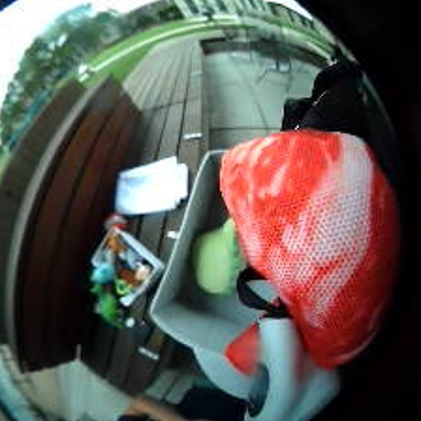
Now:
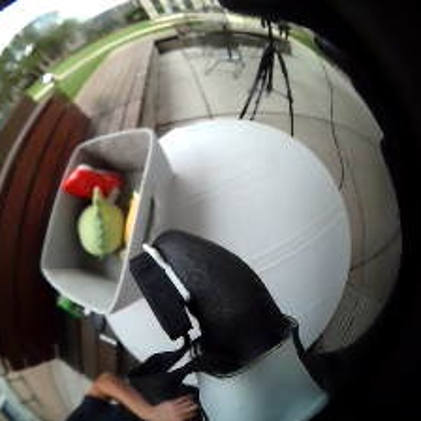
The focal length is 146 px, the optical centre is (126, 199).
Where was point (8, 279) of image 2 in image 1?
[42, 281]
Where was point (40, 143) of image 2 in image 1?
[89, 134]
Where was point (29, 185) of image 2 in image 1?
[74, 179]
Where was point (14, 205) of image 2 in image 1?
[56, 201]
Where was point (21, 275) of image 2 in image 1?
[57, 278]
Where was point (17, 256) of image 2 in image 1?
[55, 258]
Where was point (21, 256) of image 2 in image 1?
[59, 258]
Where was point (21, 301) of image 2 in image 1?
[53, 305]
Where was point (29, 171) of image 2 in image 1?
[75, 164]
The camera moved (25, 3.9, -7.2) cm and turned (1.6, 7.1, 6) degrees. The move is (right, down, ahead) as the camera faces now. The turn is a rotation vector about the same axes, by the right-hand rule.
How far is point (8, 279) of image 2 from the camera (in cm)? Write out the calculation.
Same point in image 1: (42, 281)
Lens distortion: too large to triangulate
Estimated depth: about 71.6 cm
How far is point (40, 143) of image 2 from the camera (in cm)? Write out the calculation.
Same point in image 1: (89, 134)
Lens distortion: too large to triangulate
Estimated depth: about 98.6 cm
